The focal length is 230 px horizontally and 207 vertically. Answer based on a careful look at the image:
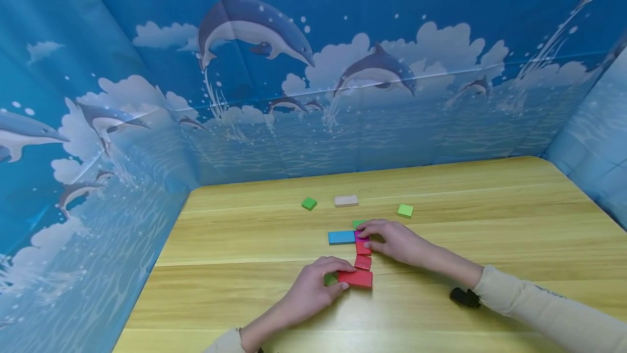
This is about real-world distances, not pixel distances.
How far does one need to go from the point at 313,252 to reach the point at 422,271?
0.732 feet

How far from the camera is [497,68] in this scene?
16.19 inches

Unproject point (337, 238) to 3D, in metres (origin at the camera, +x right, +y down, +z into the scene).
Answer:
(0.074, 0.157, 0.529)

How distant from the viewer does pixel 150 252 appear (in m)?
0.572

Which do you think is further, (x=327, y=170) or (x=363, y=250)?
(x=327, y=170)

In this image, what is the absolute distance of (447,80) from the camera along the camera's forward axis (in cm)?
43.1

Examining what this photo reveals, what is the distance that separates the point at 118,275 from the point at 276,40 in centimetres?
58.4

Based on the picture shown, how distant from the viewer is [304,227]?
0.572 m

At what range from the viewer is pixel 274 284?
495 millimetres

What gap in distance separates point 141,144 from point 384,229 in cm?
58.9

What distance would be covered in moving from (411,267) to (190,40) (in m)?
0.610

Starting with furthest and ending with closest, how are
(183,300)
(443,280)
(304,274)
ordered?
(183,300) > (443,280) > (304,274)

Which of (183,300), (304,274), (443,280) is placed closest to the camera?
(304,274)

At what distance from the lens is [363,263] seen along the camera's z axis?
48.1 centimetres

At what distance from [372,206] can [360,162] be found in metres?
0.143

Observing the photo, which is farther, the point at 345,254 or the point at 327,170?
the point at 327,170

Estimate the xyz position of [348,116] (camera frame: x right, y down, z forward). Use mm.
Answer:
(93, -141, 496)

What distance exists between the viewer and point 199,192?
73.4cm

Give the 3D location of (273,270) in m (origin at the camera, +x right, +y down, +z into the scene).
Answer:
(-0.068, 0.230, 0.513)

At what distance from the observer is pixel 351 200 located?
0.600m

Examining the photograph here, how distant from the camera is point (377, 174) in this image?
0.668 metres

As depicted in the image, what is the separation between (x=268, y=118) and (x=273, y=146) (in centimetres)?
9.6
